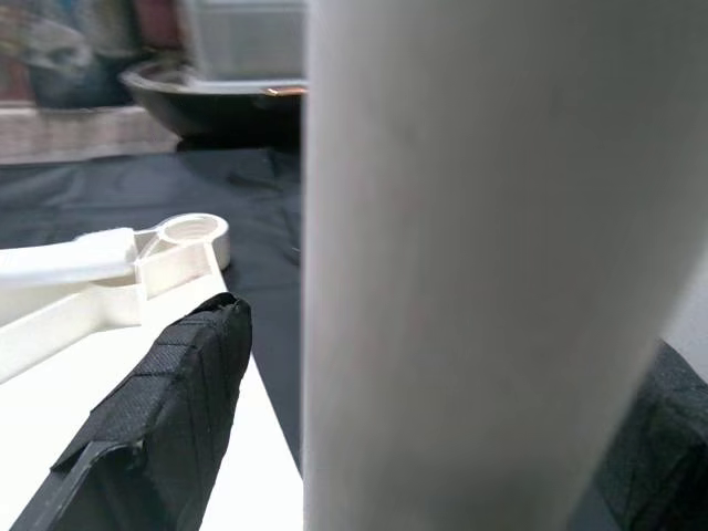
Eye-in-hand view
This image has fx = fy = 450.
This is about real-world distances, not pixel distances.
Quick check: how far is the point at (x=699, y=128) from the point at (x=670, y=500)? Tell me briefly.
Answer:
About 53 millimetres, straight-line.
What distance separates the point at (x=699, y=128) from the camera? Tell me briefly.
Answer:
About 52 millimetres from the camera.
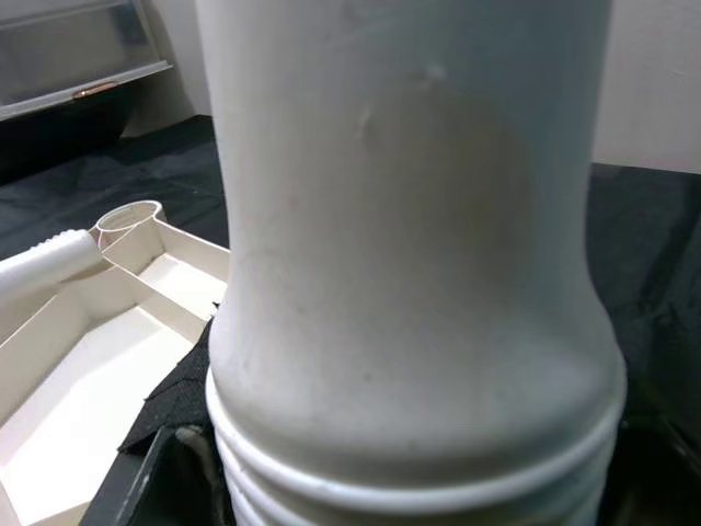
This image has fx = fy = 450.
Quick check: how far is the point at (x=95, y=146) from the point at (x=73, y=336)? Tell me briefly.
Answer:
About 564 millimetres, straight-line.
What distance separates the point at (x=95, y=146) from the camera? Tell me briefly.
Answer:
About 755 millimetres from the camera.
